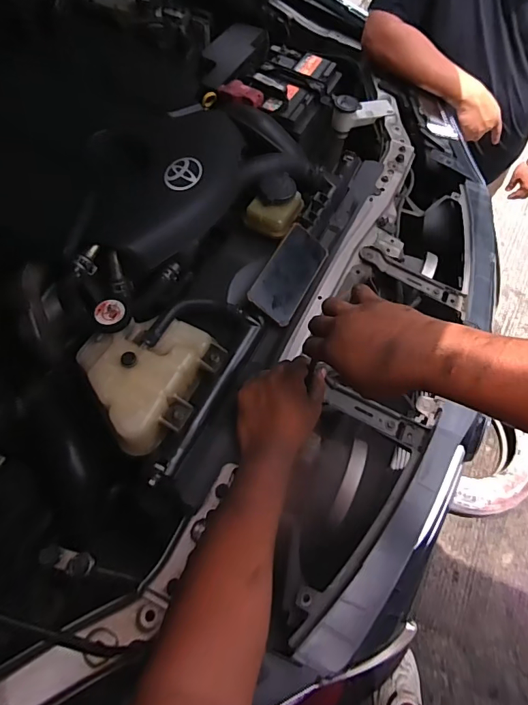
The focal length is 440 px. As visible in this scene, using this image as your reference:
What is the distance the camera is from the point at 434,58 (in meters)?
0.836

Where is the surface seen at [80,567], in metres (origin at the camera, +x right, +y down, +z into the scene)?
(-0.212, 0.246, 0.584)

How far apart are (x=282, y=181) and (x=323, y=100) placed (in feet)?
1.155

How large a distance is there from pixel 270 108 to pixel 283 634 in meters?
0.909

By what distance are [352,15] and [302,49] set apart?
0.465ft

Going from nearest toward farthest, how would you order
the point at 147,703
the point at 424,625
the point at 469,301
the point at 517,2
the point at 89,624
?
the point at 147,703 < the point at 89,624 < the point at 469,301 < the point at 517,2 < the point at 424,625

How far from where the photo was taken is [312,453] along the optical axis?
2.022 ft

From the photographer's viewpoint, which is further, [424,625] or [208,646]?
[424,625]

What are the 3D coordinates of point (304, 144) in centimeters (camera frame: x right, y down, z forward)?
(10.0, -50.5, 101.2)

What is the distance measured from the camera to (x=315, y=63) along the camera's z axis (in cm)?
97.3

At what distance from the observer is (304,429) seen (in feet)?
1.879

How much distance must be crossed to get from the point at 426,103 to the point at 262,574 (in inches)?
37.64

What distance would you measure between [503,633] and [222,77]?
1806mm

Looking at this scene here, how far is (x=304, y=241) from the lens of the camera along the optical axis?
0.713 m

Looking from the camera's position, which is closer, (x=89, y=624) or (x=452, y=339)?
(x=452, y=339)

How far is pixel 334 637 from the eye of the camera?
535mm

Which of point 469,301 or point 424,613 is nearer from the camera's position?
point 469,301

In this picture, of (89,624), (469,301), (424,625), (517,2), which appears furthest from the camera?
(424,625)

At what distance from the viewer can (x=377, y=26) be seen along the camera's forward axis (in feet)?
2.777

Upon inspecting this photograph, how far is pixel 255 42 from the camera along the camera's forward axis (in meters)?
1.013

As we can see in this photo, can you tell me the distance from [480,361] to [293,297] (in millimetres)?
381

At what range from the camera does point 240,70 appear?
0.969 meters

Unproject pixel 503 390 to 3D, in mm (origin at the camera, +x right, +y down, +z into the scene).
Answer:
(187, 27, 335)
